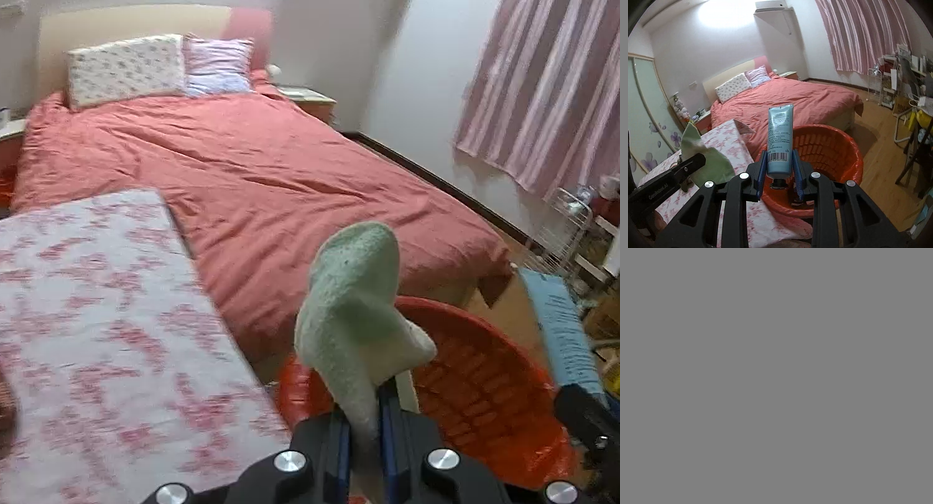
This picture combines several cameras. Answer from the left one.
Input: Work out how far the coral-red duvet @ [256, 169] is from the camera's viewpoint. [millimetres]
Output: Looks like 1290 mm.
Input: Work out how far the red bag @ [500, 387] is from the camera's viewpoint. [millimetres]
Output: Looks like 378 mm.
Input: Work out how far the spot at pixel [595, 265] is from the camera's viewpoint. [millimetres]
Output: Looks like 1599 mm.
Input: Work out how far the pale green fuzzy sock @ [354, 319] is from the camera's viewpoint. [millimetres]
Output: Looks like 111 mm.
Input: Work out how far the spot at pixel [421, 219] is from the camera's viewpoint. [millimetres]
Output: Looks like 1150 mm.
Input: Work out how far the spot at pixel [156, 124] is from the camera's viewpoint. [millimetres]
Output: Looks like 1538 mm.
